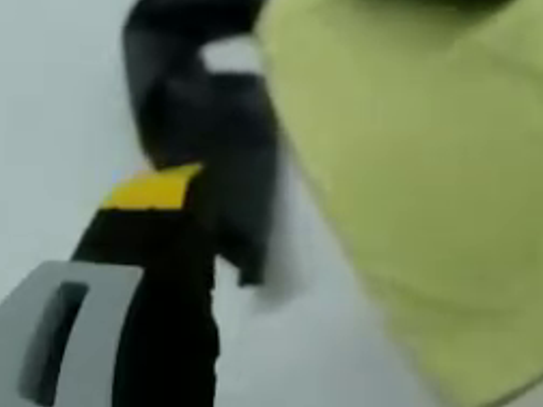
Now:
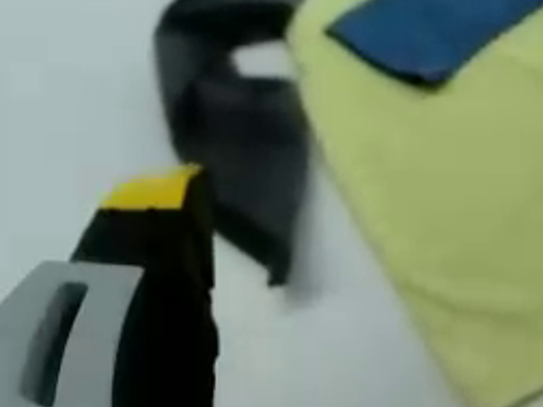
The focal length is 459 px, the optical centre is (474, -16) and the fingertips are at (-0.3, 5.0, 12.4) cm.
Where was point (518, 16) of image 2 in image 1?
[490, 6]
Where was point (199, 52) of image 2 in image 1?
[166, 49]
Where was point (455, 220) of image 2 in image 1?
[428, 216]
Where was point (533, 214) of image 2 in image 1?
[506, 209]
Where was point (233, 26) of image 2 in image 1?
[201, 22]
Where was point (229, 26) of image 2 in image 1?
[197, 22]
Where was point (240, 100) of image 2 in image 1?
[208, 96]
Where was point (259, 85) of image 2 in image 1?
[227, 81]
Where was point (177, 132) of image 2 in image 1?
[145, 131]
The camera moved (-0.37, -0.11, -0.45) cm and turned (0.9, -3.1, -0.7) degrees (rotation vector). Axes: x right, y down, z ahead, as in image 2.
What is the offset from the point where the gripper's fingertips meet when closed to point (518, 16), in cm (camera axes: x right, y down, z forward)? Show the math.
In image 1: (490, 6)
Lens distortion: small
With the camera's turn undone = (490, 6) rotated by (-0.9, 3.1, 0.7) degrees = (515, 14)
Parallax in x = 515 − 518 = -3 px, too small to triangulate
Depth by eye ≈ 32.0 cm
Right of the camera = (x − centre x) × depth ÷ focal length = (518 − 474) × 32.0 ÷ 459 = 3.1 cm
Down from the camera = (y − centre y) × depth ÷ focal length = (16 − (-16)) × 32.0 ÷ 459 = 2.2 cm
Offset = (right, down, depth) − fingertips = (3.1, 2.2, 32.0) − (-0.3, 5.0, 12.4) = (3.4, -2.8, 19.6) cm
Between the fingers? no
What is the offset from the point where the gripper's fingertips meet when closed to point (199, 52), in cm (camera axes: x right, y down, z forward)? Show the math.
In image 1: (166, 49)
Lens distortion: too large to triangulate
Depth by eye ≈ 24.3 cm
Right of the camera ≈ -16.9 cm
Down from the camera ≈ 4.2 cm
Offset = (right, down, depth) − fingertips = (-16.9, 4.2, 24.3) − (-0.3, 5.0, 12.4) = (-16.6, -0.8, 11.9) cm
Between the fingers? no
